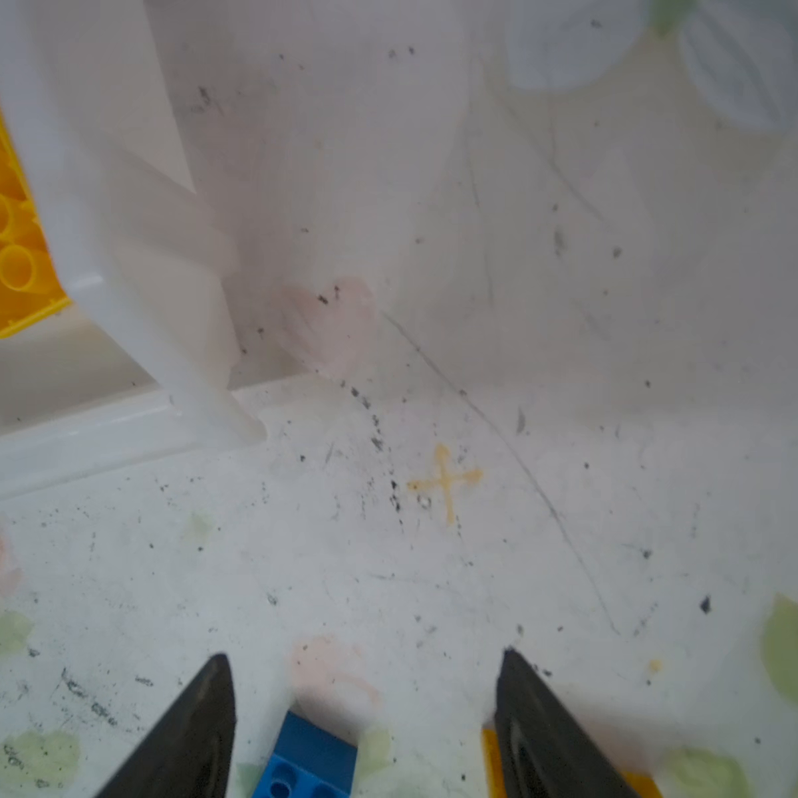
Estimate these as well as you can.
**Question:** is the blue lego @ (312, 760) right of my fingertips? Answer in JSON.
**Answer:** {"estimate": false}

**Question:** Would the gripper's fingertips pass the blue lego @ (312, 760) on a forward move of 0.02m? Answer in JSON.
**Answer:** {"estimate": false}

